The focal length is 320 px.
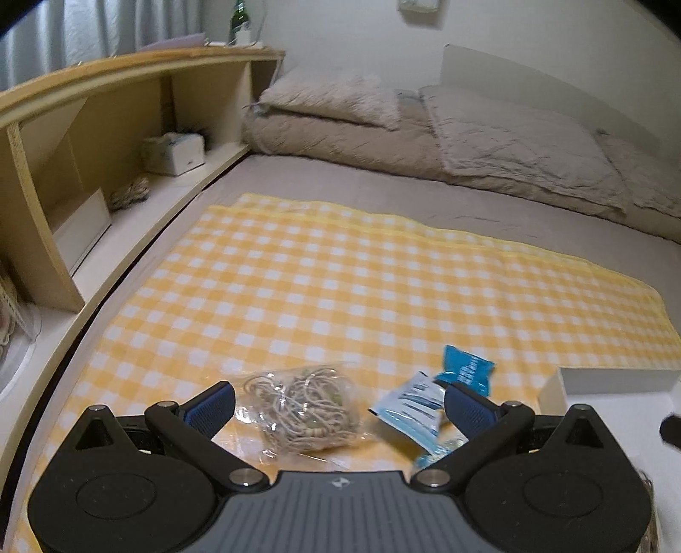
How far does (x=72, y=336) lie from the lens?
0.282 meters

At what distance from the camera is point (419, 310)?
40.7 cm

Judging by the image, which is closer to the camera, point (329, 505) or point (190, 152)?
point (329, 505)

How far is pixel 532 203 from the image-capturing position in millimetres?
731

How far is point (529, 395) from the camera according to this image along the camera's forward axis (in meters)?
0.312

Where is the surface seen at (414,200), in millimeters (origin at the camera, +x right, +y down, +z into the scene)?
(162, -239, 650)

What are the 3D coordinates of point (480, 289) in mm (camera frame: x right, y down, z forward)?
(213, -32, 448)

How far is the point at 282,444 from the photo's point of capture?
24.2cm

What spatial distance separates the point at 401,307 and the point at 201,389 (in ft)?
0.855

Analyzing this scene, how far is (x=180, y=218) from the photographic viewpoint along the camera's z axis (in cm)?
49.8

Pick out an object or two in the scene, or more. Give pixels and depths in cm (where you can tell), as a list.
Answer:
- grey bed (383, 191): 66.4 cm
- green bottle (238, 21)
- blue packet (466, 368): 32.3 cm
- pillow (332, 99): 69.1 cm
- white-and-blue packet (410, 403): 27.5 cm
- folded beige duvet (489, 144): 70.7 cm

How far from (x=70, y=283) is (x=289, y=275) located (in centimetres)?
29.2

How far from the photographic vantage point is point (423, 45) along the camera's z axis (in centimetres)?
78.6

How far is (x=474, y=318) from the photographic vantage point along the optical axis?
403mm

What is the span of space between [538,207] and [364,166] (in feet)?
1.612

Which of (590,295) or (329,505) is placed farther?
(590,295)

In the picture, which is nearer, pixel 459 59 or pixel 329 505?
pixel 329 505

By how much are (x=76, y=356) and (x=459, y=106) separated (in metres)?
1.054
